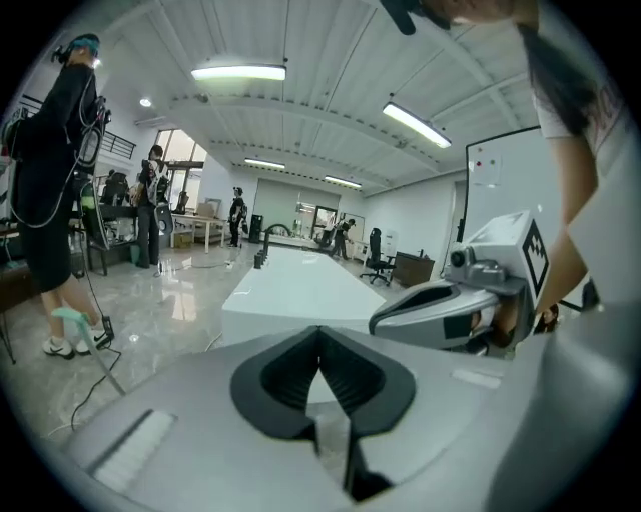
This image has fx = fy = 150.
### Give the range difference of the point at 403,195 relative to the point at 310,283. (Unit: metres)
2.97

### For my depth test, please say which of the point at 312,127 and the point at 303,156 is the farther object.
point at 303,156

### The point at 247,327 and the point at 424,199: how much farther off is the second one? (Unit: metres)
2.75

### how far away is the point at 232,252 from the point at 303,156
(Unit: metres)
3.04

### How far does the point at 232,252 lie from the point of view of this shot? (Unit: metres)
3.33

